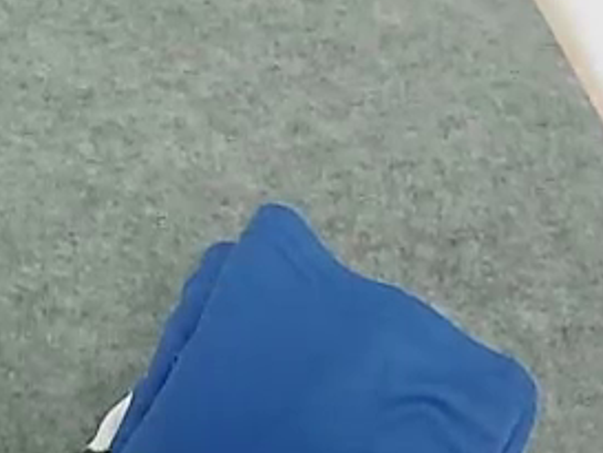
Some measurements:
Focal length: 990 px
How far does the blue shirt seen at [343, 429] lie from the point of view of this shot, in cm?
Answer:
Roughly 38.6cm.
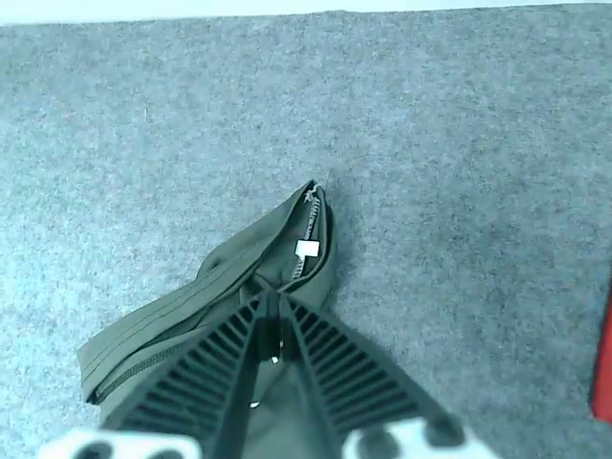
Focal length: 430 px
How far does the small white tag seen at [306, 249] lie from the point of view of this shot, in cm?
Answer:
Roughly 31.6cm.
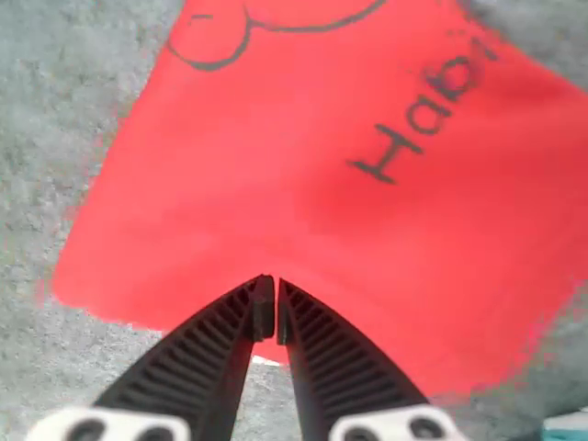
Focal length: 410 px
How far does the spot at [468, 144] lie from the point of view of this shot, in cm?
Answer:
Roughly 15.2cm.
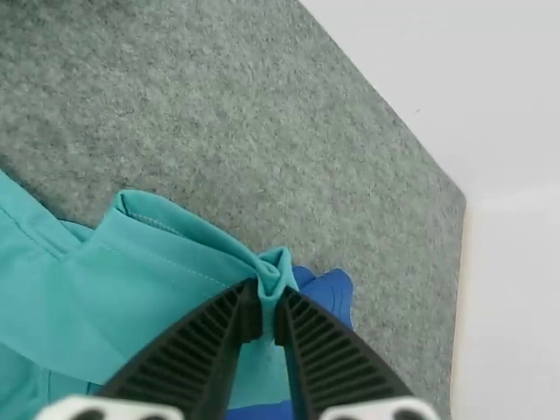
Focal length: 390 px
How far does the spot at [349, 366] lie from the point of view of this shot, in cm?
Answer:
Roughly 8.8cm.
